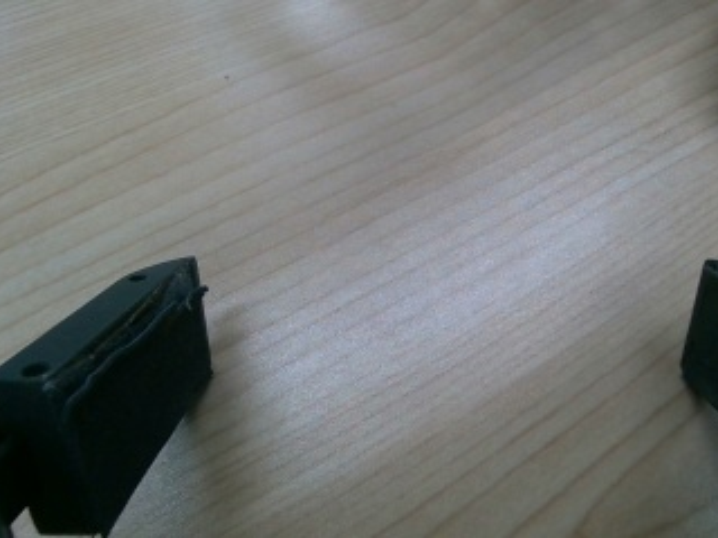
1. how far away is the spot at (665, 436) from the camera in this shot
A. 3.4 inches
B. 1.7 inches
A
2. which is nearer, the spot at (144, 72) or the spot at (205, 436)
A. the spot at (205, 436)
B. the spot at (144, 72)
A
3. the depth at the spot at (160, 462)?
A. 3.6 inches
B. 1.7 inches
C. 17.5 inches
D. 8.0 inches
A
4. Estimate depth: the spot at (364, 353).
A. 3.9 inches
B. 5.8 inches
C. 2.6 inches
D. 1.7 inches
A
